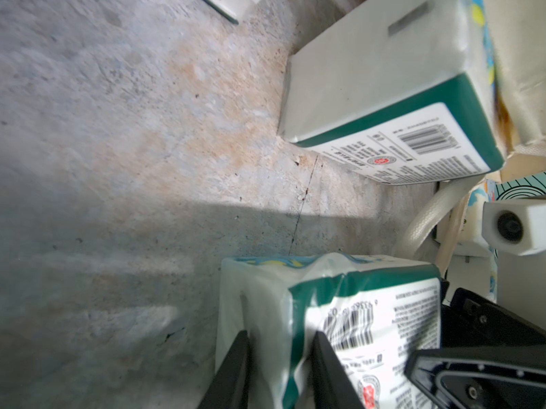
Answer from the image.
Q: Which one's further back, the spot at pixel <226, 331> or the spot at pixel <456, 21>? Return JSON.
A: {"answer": "spot at pixel <226, 331>"}
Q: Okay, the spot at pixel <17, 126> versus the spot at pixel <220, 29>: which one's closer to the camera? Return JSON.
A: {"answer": "spot at pixel <17, 126>"}
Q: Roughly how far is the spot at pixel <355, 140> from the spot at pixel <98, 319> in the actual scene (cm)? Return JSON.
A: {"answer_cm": 13.3}
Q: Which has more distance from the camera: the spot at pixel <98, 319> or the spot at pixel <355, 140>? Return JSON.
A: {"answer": "spot at pixel <355, 140>"}
